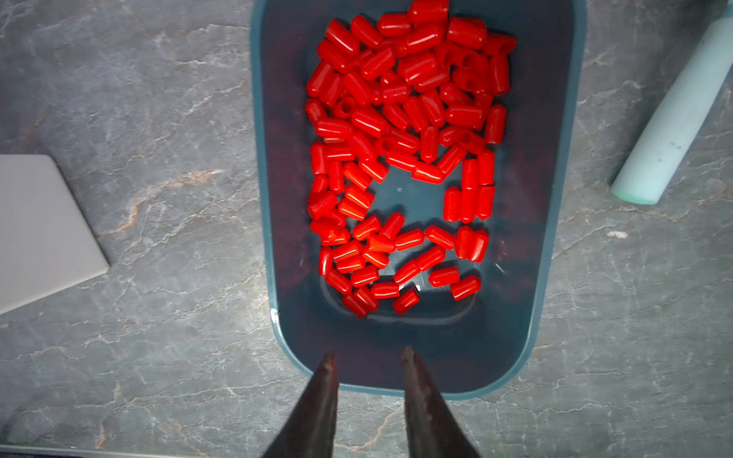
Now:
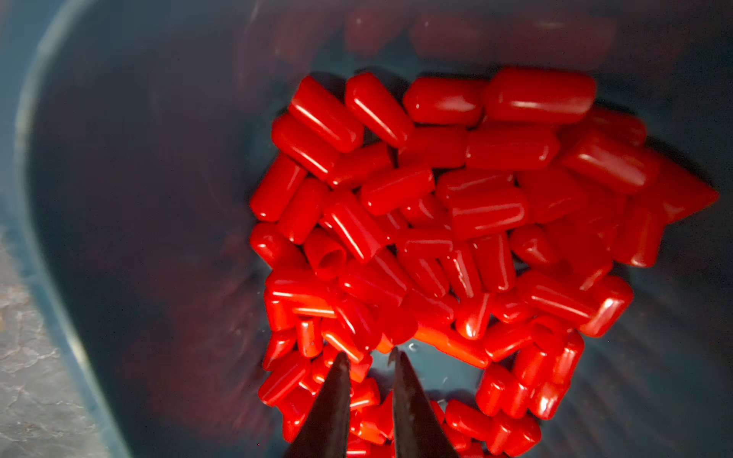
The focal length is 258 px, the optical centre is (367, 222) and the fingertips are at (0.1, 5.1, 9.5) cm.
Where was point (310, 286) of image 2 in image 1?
[336, 126]
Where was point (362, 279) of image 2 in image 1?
[363, 115]
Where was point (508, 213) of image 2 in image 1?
[428, 65]
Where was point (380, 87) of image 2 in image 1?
[366, 22]
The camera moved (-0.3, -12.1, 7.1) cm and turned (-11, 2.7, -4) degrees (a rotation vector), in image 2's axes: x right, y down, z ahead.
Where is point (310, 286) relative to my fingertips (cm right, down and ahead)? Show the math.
In image 1: (336, 126)
Lens distortion: small
Corrected for the turn = (336, 126) rotated by (11, -2.7, 4) degrees = (329, 61)
Shift in y = 61 - 286 = -225 px
Pixels from centre = 61 - 222 = -161 px
Depth = (focal length · move down - pixels from centre · move ahead) / shift = (258 · (-12.1) - (-161) · 7.1) / (-225) = (-3121.8 - (-1143.1)) / (-225) = -1978.7 / (-225) = 8.8 cm
Right of the camera ≈ -2.0 cm
Down from the camera ≈ 2.0 cm
Offset = (right, down, depth) - fingertips = (-2.0, 2.0, 8.8) - (0.1, 5.1, 9.5) = (-2.1, -3.1, -0.7) cm
Between the fingers? no
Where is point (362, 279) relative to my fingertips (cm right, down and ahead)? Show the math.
In image 1: (363, 115)
Lens distortion: small, but non-square pixels can throw off triangulation
Estimated depth ≈ 9.1 cm
Right of the camera = (x - centre x) · depth / focal length = (362 - 367) · 9.1 / 258 = -0.2 cm
Down from the camera = (y - centre y) · depth / focal length = (279 - 222) · 9.1 / 258 = 2.0 cm
Offset = (right, down, depth) - fingertips = (-0.2, 2.0, 9.1) - (0.1, 5.1, 9.5) = (-0.3, -3.1, -0.4) cm
Between the fingers? no
